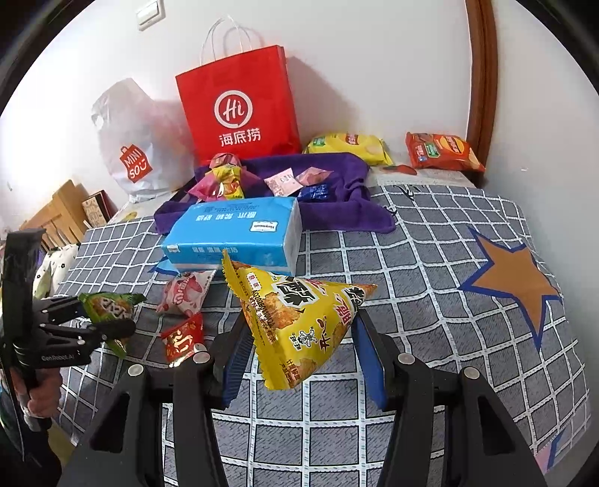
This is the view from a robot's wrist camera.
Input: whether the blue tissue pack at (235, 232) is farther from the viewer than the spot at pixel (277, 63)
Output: no
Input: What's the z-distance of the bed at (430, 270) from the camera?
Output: 23.0 centimetres
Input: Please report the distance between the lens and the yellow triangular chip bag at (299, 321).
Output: 8.7 centimetres
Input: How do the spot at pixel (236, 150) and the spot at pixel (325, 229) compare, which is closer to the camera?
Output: the spot at pixel (325, 229)
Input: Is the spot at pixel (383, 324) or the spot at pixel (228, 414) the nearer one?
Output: the spot at pixel (228, 414)
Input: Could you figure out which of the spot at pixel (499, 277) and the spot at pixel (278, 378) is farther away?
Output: the spot at pixel (499, 277)
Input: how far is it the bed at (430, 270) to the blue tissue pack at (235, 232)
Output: 21.4 centimetres
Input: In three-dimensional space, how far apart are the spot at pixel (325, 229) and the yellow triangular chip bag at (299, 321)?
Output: 22.7 centimetres
